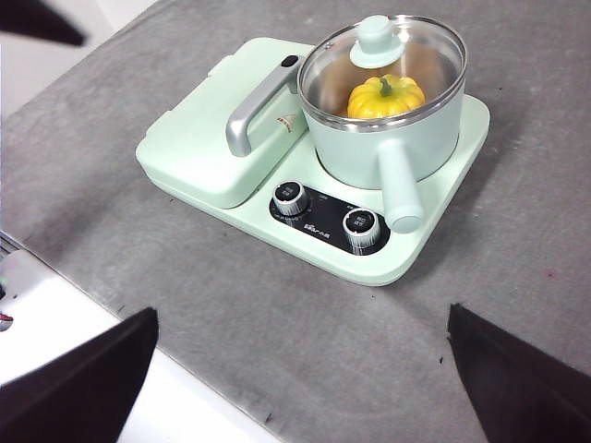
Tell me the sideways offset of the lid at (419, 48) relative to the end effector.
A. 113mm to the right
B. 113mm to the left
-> A.
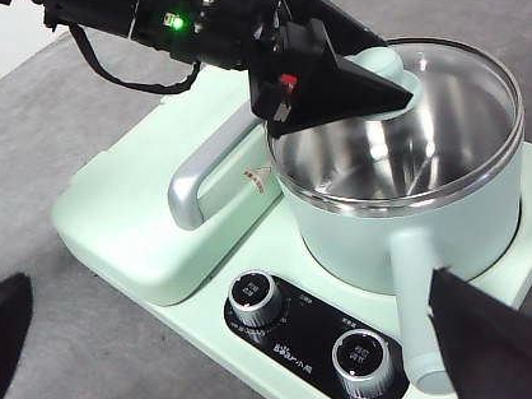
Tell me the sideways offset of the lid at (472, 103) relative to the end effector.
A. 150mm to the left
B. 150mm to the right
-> B.
